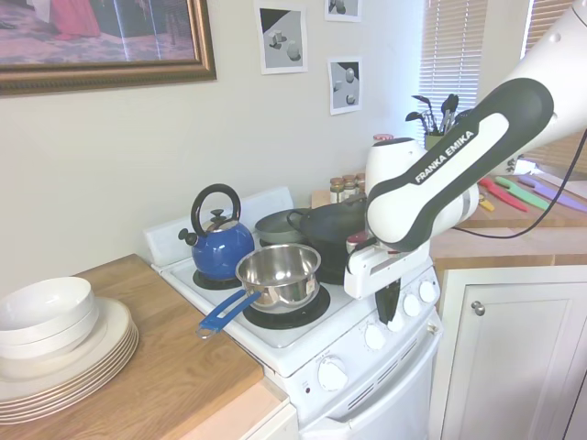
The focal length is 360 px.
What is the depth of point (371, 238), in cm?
60.9
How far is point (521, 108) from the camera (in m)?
0.342
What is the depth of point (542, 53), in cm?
34.6
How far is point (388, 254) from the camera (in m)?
0.617
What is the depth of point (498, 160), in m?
0.371
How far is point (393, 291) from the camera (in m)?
0.671
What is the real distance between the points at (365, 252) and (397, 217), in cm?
16.0
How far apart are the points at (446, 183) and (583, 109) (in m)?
0.136
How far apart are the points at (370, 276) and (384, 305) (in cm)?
10.7
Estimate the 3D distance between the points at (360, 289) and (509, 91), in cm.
35.8
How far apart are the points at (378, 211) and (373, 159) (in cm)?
13.1
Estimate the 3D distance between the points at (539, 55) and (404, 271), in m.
0.406
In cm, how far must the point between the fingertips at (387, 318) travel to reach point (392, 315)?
1.5
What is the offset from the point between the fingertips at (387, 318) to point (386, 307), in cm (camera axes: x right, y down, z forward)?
-0.9, -2.8, -2.8
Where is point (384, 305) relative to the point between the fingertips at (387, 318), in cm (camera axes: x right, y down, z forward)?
-1.2, -3.1, -2.6
